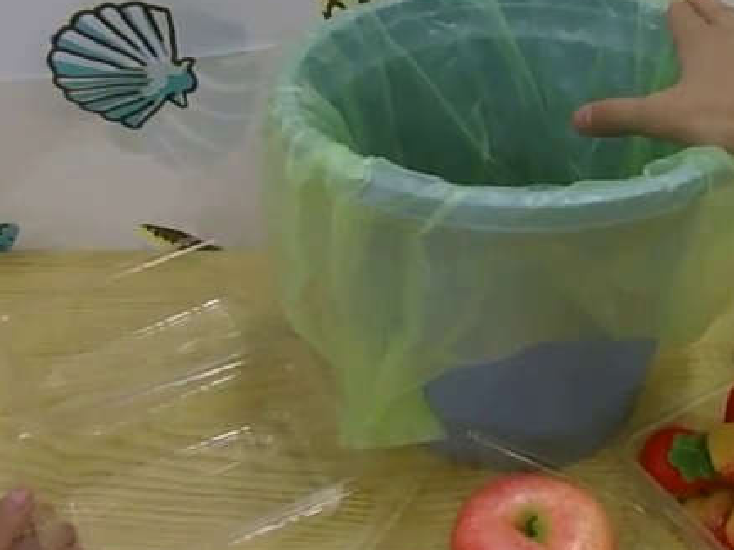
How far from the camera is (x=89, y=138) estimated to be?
636 mm

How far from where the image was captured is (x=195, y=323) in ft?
2.10

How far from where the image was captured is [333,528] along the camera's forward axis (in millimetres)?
491

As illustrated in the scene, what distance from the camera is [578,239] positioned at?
0.34m

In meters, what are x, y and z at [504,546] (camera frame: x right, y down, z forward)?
(0.063, 0.136, 0.408)

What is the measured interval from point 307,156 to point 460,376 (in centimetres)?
16.9

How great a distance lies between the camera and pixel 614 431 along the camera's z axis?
0.53 metres

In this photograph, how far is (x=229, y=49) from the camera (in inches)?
22.70

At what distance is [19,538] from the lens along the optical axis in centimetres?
44.2

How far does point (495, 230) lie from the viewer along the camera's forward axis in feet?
1.10

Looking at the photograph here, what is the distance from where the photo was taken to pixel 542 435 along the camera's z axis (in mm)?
499

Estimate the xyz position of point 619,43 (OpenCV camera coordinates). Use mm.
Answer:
(141, -143, 481)

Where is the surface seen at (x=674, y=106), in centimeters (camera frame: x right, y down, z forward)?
(12.5, -7.6, 35.0)
